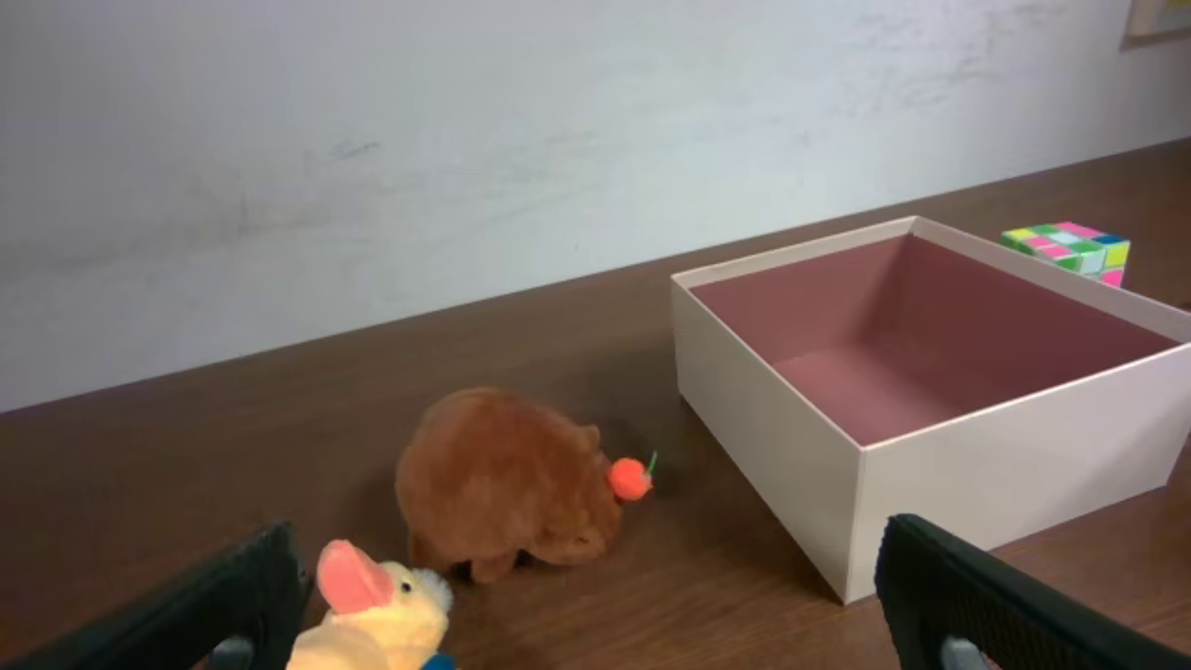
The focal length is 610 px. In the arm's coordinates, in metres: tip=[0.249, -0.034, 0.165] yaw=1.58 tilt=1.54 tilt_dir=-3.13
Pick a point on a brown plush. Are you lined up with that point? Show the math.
Brown plush: pixel (503, 466)
Spot straight below the gripper: below the picture
Gap right in the picture ≈ -0.058 m
Gap up in the picture ≈ 0.153 m
Picture right, in the arm's axes = (cos(yaw), sin(yaw)) = (cos(1.58), sin(1.58)) = (-0.009, 1.000)
Picture up, in the arm's axes = (-sin(yaw), cos(yaw)) = (-1.000, -0.009)
Move = gap right · picture right + gap up · picture up = -0.058 · (-0.009, 1.000) + 0.153 · (-1.000, -0.009) = (-0.152, -0.059) m
Target = tip + move = (0.249, -0.034) + (-0.152, -0.059) = (0.097, -0.093) m
Length of the move = √((-0.152)² + (-0.059)²) = 0.163 m
Lined up (within 0.02 m)? 0.163 ≥ 0.02, so no
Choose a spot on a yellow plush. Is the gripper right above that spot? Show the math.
Yellow plush: pixel (382, 629)
Spot straight below the gripper: below the picture
Gap right in the picture ≈ -0.103 m
Gap up in the picture ≈ 0.089 m
Picture right, in the arm's axes = (cos(yaw), sin(yaw)) = (cos(1.58), sin(1.58)) = (-0.009, 1.000)
Picture up, in the arm's axes = (-sin(yaw), cos(yaw)) = (-1.000, -0.009)
Move = gap right · picture right + gap up · picture up = -0.103 · (-0.009, 1.000) + 0.089 · (-1.000, -0.009) = (-0.088, -0.104) m
Target = tip + move = (0.249, -0.034) + (-0.088, -0.104) = (0.161, -0.138) m
Length of the move = √((-0.088)² + (-0.104)²) = 0.136 m
Lined up (within 0.02 m)? 0.136 ≥ 0.02, so no
